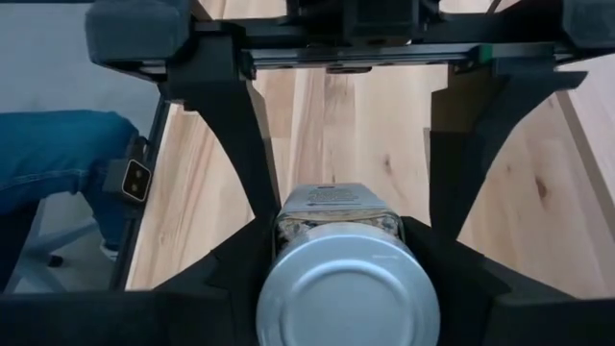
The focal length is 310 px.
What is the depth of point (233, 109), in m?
0.104
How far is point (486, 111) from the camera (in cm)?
11.2
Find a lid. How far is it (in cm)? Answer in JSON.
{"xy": [349, 293], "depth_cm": 7.4}
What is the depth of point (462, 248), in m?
0.080
